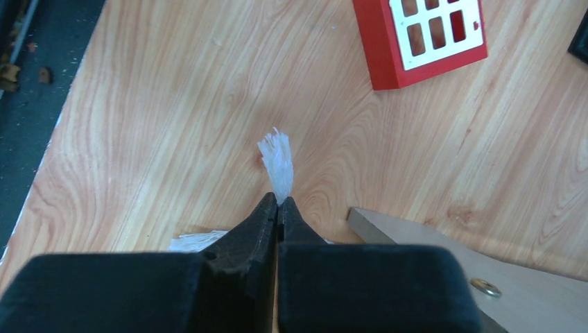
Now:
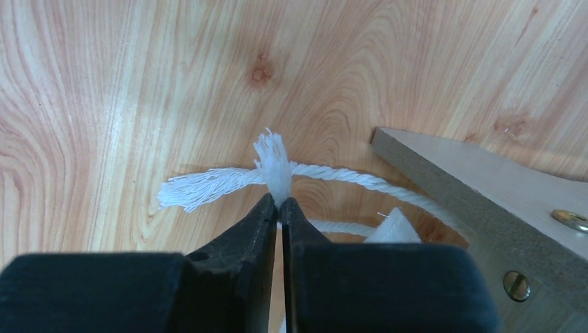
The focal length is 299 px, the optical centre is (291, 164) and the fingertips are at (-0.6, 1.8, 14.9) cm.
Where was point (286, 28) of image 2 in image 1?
[286, 127]
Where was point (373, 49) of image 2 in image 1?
[350, 148]
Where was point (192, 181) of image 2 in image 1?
[197, 240]
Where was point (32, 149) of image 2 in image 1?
[73, 201]
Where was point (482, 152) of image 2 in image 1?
[437, 234]
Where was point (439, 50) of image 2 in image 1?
[400, 152]
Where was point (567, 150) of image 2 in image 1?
[509, 239]
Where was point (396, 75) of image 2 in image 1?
[368, 168]
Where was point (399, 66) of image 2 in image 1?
[369, 162]
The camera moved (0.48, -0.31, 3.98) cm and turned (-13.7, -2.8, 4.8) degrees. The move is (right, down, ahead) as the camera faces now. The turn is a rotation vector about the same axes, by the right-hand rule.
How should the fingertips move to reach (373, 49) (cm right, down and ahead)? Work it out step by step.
Same point in image 1: (350, 148)
Lens distortion: small
Corrected for the turn = (350, 148) rotated by (13.7, 2.8, -4.8) degrees = (364, 67)
Shift in y = 67 - 49 = 18 px
Pixels from centre = 67 - 164 = -97 px
Depth = (focal length * move down - pixels from centre * move ahead) / shift = (299 * (-0.31) - (-97) * 3.98) / 18 = (-92.69 - (-386.06)) / 18 = 293.37 / 18 = 16.3 cm
Right of the camera = (x - centre x) * depth / focal length = (373 - 291) * 16.3 / 299 = 4.5 cm
Down from the camera = (y - centre y) * depth / focal length = (49 - 164) * 16.3 / 299 = -6.3 cm
From the fingertips = (right, down, depth) - fingertips = (4.5, -6.3, 16.3) - (-0.6, 1.8, 14.9) = (5.1, -8.1, 1.4) cm
Would closing now pinch that exact spot? no
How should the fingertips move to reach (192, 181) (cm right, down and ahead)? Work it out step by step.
Same point in image 1: (197, 240)
Lens distortion: small
Corrected for the turn = (197, 240) rotated by (13.7, 2.8, -4.8) degrees = (219, 173)
Shift in x = 219 - 192 = 27 px
Pixels from centre = 219 - 291 = -72 px
Depth = (focal length * move right - pixels from centre * move ahead) / shift = (299 * 0.48 - (-72) * 3.98) / 27 = (143.52 - (-286.56)) / 27 = 430.08 / 27 = 15.9 cm
Right of the camera = (x - centre x) * depth / focal length = (192 - 291) * 15.9 / 299 = -5.3 cm
Down from the camera = (y - centre y) * depth / focal length = (181 - 164) * 15.9 / 299 = 0.9 cm
From the fingertips = (right, down, depth) - fingertips = (-5.3, 0.9, 15.9) - (-0.6, 1.8, 14.9) = (-4.7, -0.9, 1.0) cm
Would closing now pinch that exact spot? maybe
